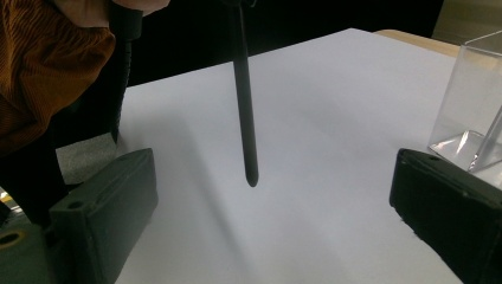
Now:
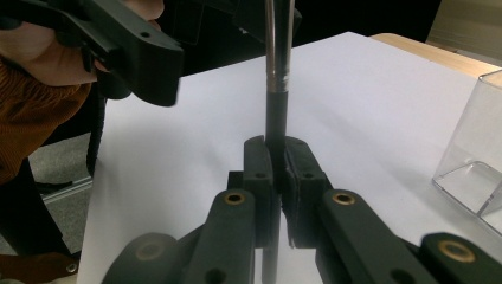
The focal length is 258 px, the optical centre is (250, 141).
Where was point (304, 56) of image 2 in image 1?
[310, 49]
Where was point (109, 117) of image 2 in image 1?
[127, 105]
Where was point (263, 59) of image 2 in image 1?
[270, 54]
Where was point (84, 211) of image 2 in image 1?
hidden
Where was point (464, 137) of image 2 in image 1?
[453, 101]
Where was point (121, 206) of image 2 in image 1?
hidden
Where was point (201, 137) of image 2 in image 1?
[213, 119]
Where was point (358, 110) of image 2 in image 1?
[359, 93]
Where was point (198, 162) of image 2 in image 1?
[211, 139]
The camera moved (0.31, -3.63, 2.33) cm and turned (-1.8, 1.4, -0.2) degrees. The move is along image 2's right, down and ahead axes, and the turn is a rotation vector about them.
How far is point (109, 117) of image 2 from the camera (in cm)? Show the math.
Same point in image 1: (127, 105)
Lens distortion: small
With the camera's turn undone = (127, 105) rotated by (1.8, -1.4, 0.2) degrees = (119, 96)
Shift in y = 96 - 117 = -21 px
Pixels from centre = 96 - 141 = -45 px
Depth = (focal length × move down - pixels from centre × move ahead) / shift = (258 × (-3.63) - (-45) × 2.33) / (-21) = (-936.54 - (-104.85)) / (-21) = -831.69 / (-21) = 39.6 cm
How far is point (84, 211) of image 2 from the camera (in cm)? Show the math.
Same point in image 1: hidden, so can't triangulate
Depth ≈ 114.8 cm
